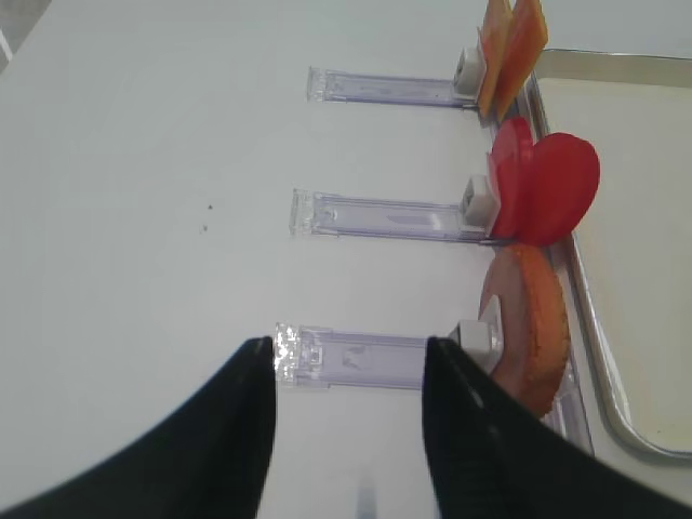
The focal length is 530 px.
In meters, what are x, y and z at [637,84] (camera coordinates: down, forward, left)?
(-0.141, 0.499, -0.271)

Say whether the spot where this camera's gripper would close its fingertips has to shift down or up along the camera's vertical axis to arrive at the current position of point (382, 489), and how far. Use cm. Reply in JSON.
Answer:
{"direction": "down", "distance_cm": 11.0}

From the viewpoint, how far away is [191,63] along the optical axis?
0.502 metres

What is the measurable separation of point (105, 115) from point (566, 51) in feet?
1.373

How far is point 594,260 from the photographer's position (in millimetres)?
386

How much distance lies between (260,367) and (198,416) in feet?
0.062

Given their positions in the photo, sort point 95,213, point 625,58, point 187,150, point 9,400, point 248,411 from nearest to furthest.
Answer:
point 248,411
point 9,400
point 95,213
point 187,150
point 625,58

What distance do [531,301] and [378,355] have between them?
116 millimetres

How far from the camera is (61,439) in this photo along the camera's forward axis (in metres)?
0.299

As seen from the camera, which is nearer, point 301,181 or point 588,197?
point 588,197

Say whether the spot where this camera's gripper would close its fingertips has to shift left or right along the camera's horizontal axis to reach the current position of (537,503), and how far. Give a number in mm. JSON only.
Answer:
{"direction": "right", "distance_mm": 20}

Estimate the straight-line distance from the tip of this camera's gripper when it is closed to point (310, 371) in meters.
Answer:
0.215

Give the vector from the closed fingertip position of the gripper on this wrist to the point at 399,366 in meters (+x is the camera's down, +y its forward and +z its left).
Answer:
(0.054, 0.211, -0.032)

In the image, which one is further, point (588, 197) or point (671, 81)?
point (671, 81)

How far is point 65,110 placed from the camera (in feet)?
1.496

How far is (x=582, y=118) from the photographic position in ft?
1.556

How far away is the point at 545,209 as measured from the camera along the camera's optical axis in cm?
33.7

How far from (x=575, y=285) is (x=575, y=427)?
98 millimetres

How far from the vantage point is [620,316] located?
360mm

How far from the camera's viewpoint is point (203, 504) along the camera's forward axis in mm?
65

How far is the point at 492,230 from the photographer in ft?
1.238

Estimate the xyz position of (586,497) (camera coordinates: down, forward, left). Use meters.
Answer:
(0.030, 0.061, -0.028)

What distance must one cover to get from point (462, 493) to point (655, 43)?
1.896 ft

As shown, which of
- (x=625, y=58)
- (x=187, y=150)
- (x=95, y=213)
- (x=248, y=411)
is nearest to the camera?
(x=248, y=411)

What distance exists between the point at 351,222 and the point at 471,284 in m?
0.098

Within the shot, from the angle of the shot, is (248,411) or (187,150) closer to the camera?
(248,411)

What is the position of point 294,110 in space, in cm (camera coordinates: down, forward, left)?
(-11.0, 46.7, 4.6)
